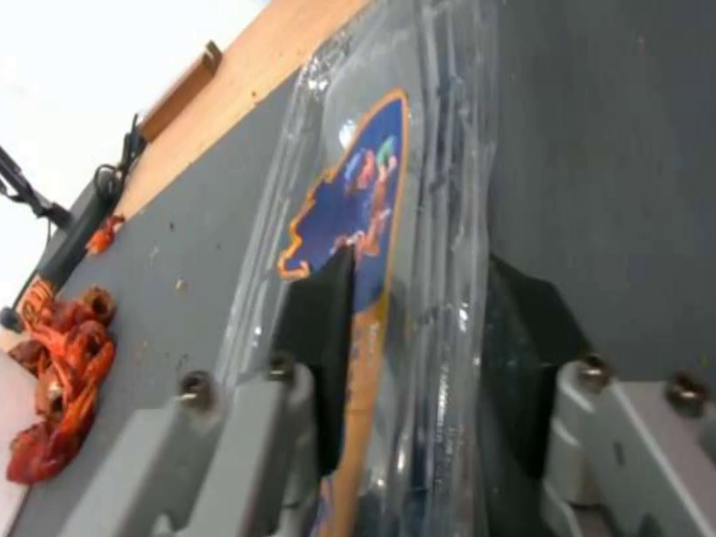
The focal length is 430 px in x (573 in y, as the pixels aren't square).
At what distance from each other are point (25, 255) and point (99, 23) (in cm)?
51.4

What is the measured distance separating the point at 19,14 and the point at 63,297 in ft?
1.040

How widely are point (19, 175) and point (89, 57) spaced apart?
0.157m

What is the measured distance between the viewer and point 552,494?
85 millimetres

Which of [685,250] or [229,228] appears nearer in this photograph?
[685,250]

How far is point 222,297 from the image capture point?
27.0cm

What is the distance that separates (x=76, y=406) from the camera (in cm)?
29.8

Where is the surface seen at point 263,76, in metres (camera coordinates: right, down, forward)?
(-0.095, -0.145, 0.433)

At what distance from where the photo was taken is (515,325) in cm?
9.2

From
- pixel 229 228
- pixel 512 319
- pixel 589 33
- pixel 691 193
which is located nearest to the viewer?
pixel 512 319

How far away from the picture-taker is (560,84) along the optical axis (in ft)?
0.545

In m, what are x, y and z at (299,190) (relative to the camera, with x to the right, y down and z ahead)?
(-0.036, -0.036, 0.264)

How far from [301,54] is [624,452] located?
1.234 ft

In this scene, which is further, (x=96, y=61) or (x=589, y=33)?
(x=96, y=61)

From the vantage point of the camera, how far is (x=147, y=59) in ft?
1.965

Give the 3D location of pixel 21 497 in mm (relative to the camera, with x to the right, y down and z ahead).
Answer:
(-240, 123, 316)

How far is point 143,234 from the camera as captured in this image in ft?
1.453

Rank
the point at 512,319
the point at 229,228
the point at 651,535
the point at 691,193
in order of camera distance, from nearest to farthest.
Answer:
the point at 651,535 → the point at 512,319 → the point at 691,193 → the point at 229,228

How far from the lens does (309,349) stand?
85mm

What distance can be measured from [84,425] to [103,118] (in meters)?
0.531

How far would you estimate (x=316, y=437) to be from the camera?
0.272 ft

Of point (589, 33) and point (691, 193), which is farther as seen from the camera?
point (589, 33)

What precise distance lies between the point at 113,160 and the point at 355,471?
2.553 ft
